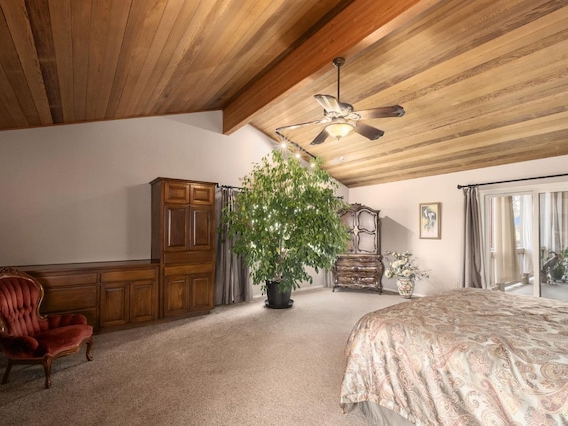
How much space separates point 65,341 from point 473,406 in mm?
3097

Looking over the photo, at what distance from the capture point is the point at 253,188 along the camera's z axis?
5110 mm

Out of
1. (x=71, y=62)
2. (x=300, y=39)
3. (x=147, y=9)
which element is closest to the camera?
(x=147, y=9)

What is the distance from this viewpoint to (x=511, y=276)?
508 centimetres

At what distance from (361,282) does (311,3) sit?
16.4 ft

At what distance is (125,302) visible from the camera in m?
4.06

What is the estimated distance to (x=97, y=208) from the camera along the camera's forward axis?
14.8 feet

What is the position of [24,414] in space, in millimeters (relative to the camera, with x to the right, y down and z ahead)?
(-1823, 1418, 2221)

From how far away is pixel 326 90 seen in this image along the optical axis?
4.37 metres

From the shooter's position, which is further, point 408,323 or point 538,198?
point 538,198

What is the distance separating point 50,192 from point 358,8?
14.2ft

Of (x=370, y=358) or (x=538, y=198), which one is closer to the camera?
(x=370, y=358)

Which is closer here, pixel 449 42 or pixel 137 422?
pixel 137 422

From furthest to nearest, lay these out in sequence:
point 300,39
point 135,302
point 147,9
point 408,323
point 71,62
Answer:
point 135,302, point 300,39, point 71,62, point 147,9, point 408,323

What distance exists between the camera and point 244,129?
6002mm

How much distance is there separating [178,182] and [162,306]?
1.78 metres

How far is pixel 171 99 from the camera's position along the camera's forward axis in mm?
4443

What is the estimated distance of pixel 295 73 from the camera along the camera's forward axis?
142 inches

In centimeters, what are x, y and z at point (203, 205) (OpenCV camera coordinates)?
(-124, -12, 480)

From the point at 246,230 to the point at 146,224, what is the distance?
1.55 meters

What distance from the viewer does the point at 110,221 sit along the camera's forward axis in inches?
181

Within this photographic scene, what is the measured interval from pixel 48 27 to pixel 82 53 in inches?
18.6

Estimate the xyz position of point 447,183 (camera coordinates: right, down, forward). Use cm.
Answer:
(306, -55, 564)
